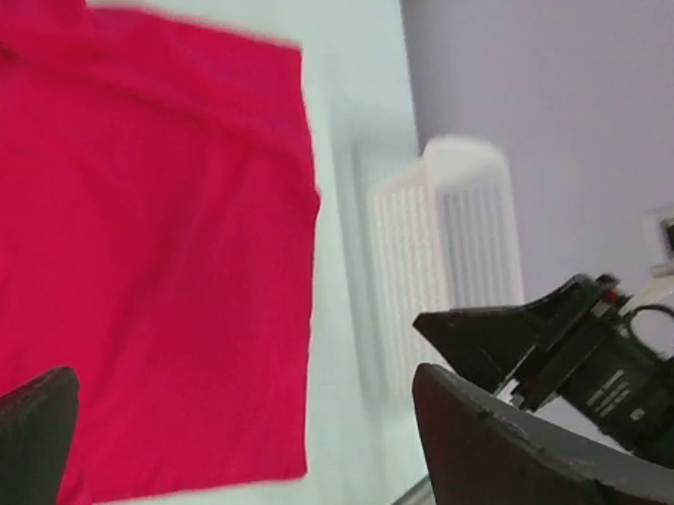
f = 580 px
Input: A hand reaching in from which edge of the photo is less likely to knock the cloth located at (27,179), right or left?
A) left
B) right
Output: B
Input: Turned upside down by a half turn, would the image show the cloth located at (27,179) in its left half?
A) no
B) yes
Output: A
